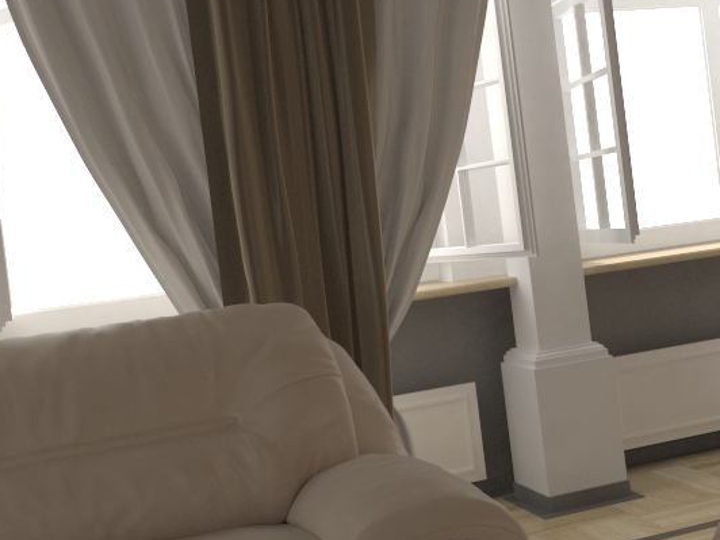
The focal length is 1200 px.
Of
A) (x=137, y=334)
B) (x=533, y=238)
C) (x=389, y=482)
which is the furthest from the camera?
(x=533, y=238)

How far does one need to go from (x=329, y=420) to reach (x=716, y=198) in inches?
108

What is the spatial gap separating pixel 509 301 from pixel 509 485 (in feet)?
2.23

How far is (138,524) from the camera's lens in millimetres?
2521

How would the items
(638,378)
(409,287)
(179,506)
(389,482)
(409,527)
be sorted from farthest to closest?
1. (638,378)
2. (409,287)
3. (179,506)
4. (389,482)
5. (409,527)

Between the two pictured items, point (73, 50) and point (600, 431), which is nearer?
point (73, 50)

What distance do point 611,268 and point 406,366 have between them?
32.2 inches

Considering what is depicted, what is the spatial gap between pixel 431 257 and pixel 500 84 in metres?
0.79

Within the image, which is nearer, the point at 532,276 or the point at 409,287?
the point at 409,287

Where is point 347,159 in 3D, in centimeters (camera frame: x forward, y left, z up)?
(346, 4, 32)

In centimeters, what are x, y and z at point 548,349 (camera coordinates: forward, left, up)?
(409, -65, -27)

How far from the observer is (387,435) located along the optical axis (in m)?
2.82

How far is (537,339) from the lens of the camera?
4.08 meters

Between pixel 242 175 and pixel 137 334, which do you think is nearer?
pixel 137 334

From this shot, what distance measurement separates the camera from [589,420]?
4.08m

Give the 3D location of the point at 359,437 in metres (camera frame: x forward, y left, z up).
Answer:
(2.78, 0.00, -0.38)

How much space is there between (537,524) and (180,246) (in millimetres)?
1509

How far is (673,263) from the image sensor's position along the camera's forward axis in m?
4.62

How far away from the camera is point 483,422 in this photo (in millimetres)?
4418

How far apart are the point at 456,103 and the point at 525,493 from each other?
1.46 meters

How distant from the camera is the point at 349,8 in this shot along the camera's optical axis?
3.42 metres

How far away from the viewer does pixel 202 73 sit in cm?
335

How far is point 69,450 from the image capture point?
256 centimetres
